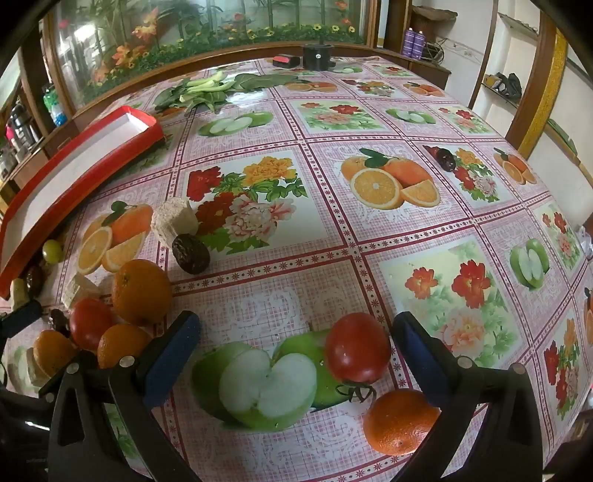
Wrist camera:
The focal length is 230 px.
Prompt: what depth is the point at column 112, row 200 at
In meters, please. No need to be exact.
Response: roughly 0.17 meters

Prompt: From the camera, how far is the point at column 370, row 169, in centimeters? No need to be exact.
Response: roughly 18 centimeters

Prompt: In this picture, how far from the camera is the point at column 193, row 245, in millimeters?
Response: roughly 119 millimeters

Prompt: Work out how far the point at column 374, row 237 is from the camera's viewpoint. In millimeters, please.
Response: roughly 139 millimeters

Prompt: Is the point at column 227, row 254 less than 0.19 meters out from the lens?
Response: yes

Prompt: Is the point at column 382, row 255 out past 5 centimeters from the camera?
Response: yes

